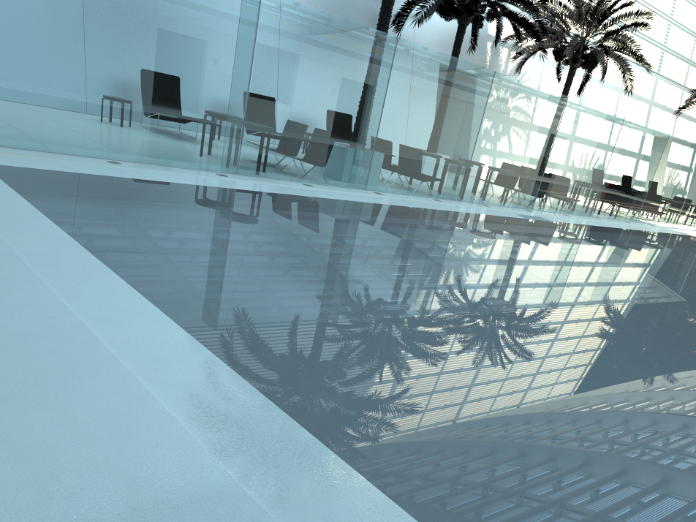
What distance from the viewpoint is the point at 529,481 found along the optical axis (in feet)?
9.79

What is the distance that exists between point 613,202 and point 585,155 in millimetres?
2552

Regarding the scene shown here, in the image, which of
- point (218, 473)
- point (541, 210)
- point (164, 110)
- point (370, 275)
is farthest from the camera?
point (541, 210)

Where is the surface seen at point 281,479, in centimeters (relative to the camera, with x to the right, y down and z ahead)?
(-28, 90, 254)

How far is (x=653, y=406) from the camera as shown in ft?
14.5

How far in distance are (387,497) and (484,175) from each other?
1291 cm

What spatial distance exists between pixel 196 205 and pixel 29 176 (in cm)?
181

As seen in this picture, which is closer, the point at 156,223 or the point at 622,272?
the point at 156,223

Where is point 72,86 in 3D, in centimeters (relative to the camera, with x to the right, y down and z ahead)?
(-359, -222, 895)

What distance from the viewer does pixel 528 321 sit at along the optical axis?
236 inches

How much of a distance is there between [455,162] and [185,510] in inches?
497

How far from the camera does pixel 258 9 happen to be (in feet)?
33.9

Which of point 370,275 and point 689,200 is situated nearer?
point 370,275

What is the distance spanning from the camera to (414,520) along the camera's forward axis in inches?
97.1

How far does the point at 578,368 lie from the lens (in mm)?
4921

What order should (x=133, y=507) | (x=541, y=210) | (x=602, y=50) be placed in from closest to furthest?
(x=133, y=507) → (x=541, y=210) → (x=602, y=50)

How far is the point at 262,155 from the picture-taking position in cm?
1106

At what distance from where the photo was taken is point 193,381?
3266mm

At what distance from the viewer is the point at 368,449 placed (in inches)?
117

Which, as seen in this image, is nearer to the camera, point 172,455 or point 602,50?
point 172,455

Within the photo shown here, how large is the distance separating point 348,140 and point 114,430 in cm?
998

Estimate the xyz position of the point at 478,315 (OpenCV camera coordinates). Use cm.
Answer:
(119, 49, 580)

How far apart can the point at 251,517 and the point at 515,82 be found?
1372 centimetres
